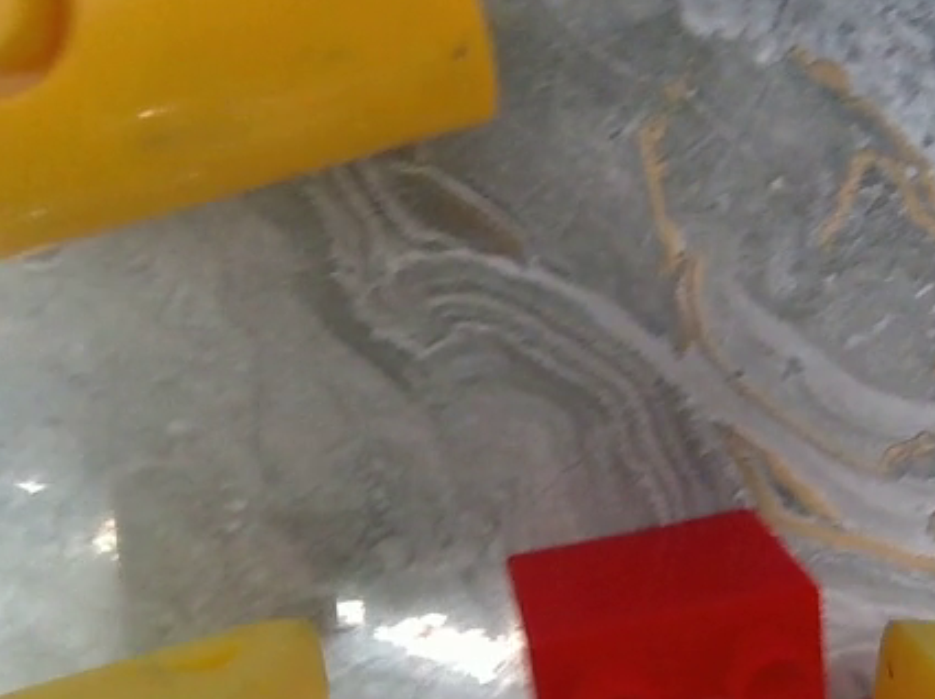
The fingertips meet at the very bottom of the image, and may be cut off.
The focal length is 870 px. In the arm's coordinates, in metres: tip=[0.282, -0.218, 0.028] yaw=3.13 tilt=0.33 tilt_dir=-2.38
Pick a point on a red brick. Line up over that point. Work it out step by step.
Red brick: at (674, 695)
Spot straight below the gripper: (599, 668)
Gap right in the image ≈ 0.006 m
Gap up in the image ≈ 0.000 m
Image right, in the arm's axes = (cos(yaw), sin(yaw)) = (cos(3.13), sin(3.13)) = (-1.000, 0.012)
Image up, in the arm's axes = (-sin(yaw), cos(yaw)) = (-0.012, -1.000)
Move = gap right × image right + gap up × image up = 0.006 × (-1.000, 0.012) + 0.000 × (-0.012, -1.000) = (-0.006, 0.000) m
New position = tip + move = (0.282, -0.218) + (-0.006, 0.000) = (0.276, -0.218) m
Length of the move = √((-0.006)² + 0.000²) = 0.006 m
Lined up to begin with (within 0.02 m)? 0.006 < 0.02, so yes
